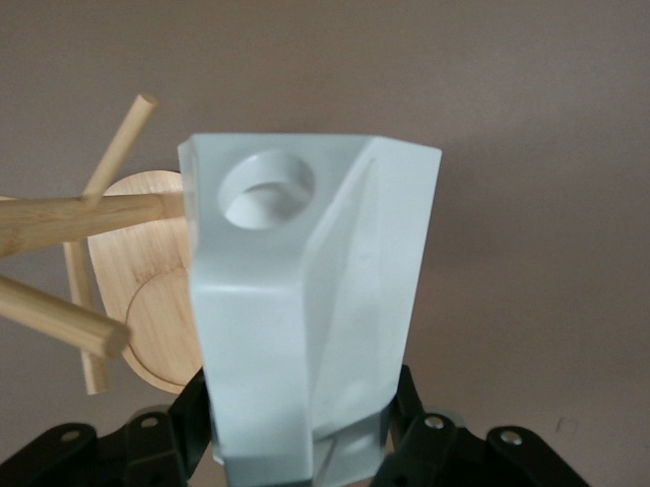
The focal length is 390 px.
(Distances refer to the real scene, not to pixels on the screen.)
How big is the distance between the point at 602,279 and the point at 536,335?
0.304 feet

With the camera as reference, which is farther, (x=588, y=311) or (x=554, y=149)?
(x=588, y=311)

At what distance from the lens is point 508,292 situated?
1.351ft

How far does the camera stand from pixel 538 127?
1.277ft

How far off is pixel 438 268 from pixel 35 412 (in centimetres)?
42.3

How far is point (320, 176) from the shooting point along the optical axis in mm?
116

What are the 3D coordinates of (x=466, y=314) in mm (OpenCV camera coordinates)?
(145, 69, 411)

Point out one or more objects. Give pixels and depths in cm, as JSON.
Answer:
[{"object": "cup", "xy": [305, 304], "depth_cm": 10.2}, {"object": "bamboo rack", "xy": [152, 304], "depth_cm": 37.0}]

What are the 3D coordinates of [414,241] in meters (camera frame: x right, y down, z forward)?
(0.032, -0.002, 0.147)

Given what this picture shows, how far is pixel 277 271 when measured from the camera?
0.323ft

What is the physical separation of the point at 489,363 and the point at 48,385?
0.448m

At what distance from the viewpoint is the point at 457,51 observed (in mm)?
371

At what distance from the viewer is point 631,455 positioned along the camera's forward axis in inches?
17.98

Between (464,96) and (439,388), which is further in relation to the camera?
(439,388)

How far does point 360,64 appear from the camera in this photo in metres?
0.365

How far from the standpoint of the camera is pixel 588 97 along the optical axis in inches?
15.33

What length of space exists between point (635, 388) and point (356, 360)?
464mm

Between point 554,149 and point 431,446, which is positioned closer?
point 431,446
